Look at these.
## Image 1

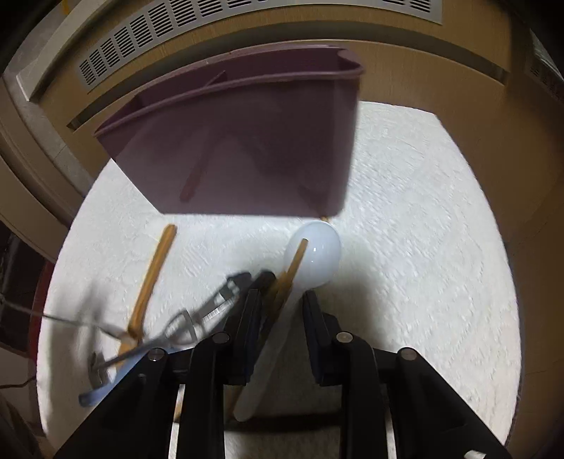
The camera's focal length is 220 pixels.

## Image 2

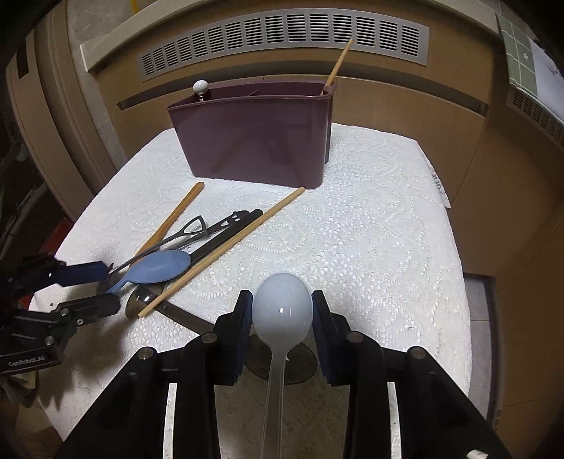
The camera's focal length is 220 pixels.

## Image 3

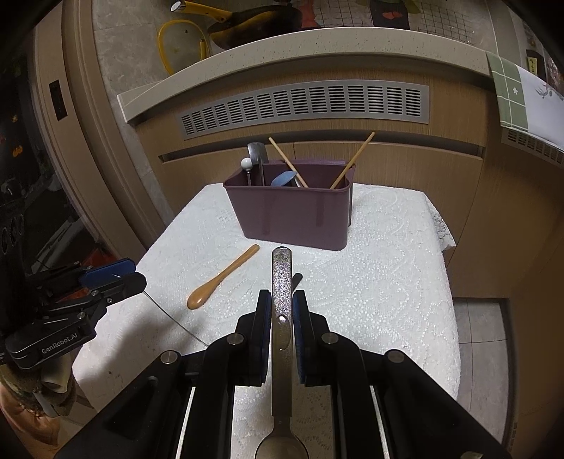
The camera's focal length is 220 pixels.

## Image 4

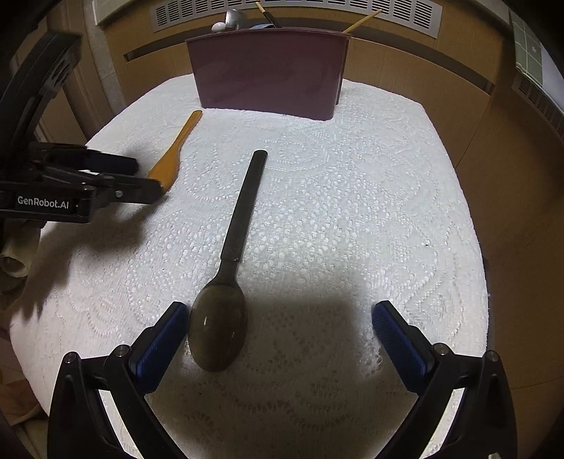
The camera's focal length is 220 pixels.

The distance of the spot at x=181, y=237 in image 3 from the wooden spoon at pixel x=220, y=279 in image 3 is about 6.7 inches.
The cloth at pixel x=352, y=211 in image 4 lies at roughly 5.7 inches from the camera.
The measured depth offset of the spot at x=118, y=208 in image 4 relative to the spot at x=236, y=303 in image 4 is 1.8 inches.
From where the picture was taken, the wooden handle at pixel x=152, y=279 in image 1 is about 5.9 inches away.
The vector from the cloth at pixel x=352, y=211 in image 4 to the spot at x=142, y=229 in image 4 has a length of 6.1 inches.
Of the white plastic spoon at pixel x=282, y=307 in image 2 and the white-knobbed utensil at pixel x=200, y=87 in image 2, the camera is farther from the white-knobbed utensil.
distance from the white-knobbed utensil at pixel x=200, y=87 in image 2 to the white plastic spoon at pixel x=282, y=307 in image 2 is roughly 11.0 inches
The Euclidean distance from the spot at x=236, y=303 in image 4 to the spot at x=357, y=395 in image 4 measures 3.2 inches.
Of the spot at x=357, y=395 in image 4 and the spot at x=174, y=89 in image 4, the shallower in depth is the spot at x=357, y=395 in image 4.
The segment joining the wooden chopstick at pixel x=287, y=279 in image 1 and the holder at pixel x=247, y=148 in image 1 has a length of 3.3 inches.
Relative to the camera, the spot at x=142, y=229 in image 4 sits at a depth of 5.5 inches.
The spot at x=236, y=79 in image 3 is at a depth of 14.5 inches.
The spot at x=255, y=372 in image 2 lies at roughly 4.9 inches from the camera.
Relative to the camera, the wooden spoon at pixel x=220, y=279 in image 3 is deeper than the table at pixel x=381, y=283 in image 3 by 2.1 inches.
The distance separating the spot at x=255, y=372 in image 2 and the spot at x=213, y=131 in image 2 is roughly 8.9 inches.
